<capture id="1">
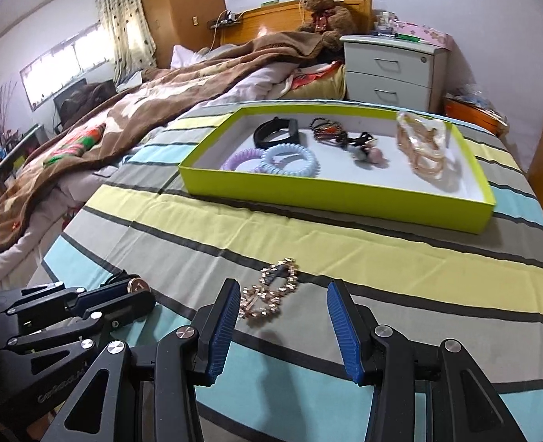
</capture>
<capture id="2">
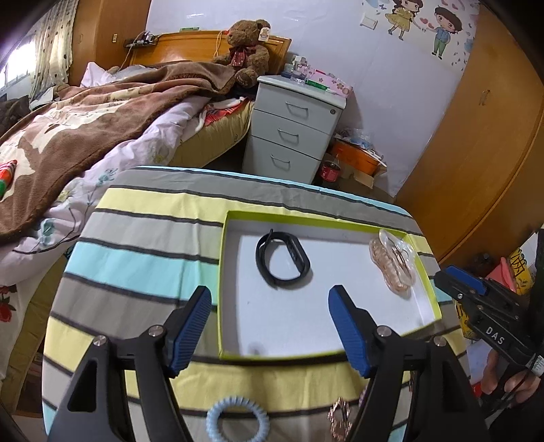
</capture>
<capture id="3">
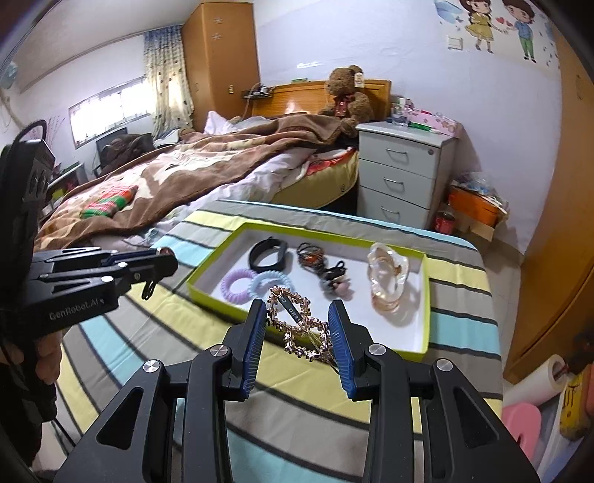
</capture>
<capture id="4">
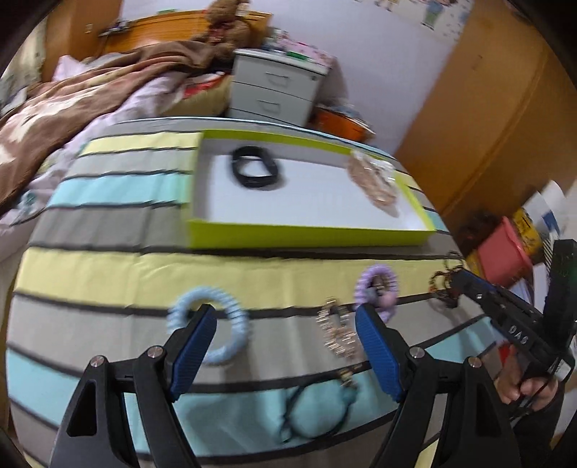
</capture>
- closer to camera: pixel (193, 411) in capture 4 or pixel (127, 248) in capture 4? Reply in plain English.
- That's pixel (193, 411) in capture 4.
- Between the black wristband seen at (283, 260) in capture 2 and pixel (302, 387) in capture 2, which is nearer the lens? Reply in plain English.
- Should be pixel (302, 387) in capture 2.
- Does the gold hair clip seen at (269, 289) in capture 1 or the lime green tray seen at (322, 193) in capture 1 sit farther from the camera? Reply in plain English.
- Probably the lime green tray.
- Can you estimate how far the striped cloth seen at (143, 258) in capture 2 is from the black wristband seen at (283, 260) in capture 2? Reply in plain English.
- Straight line: 6 inches.
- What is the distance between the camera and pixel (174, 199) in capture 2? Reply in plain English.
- Around 10 inches.
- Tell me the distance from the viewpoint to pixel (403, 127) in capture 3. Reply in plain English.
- 35 inches, roughly.
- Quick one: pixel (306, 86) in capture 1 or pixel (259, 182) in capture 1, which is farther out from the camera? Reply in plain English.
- Pixel (306, 86) in capture 1 is the more distant one.
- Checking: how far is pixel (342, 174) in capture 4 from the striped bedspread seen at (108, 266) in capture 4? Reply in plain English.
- 12 inches or so.
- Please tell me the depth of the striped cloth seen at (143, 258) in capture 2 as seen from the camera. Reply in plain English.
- Roughly 8 inches from the viewpoint.
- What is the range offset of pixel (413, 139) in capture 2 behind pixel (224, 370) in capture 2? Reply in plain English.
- Pixel (413, 139) in capture 2 sits 34 inches further back.
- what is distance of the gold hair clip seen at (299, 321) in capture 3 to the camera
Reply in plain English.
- 5 inches.
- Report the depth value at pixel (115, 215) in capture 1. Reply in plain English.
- 9 inches from the camera.
